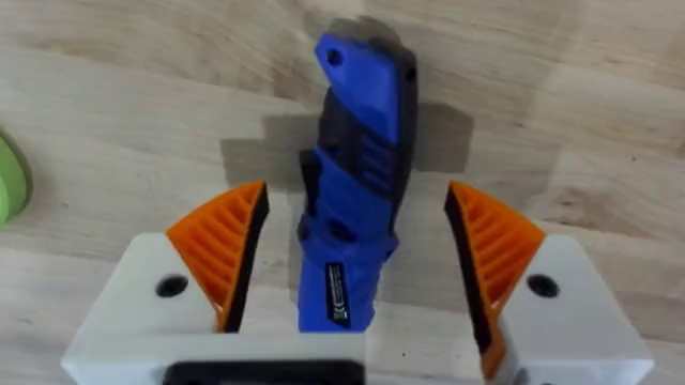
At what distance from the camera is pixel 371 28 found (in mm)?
195

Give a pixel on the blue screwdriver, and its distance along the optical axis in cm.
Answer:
[359, 160], 18.8 cm

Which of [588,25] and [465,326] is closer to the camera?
[588,25]

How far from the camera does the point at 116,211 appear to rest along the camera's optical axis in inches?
9.77

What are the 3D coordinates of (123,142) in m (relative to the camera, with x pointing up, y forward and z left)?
(0.026, 0.225, 0.128)

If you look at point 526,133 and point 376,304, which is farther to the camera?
point 376,304

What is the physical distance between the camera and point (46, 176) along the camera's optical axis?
9.24 inches

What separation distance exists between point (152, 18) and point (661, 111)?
274 mm

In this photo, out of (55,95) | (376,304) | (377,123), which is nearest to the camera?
(377,123)

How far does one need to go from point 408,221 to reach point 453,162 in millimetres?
49

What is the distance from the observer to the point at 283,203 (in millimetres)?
246

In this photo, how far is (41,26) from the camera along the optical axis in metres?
0.193

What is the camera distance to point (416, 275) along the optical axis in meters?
0.278

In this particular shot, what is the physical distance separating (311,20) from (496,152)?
0.126m

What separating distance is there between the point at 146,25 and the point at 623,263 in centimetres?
33.1

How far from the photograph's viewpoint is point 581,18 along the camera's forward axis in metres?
0.193

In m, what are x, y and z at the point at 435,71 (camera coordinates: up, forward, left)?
(0.061, 0.205, -0.046)

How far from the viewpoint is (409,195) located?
0.799 ft
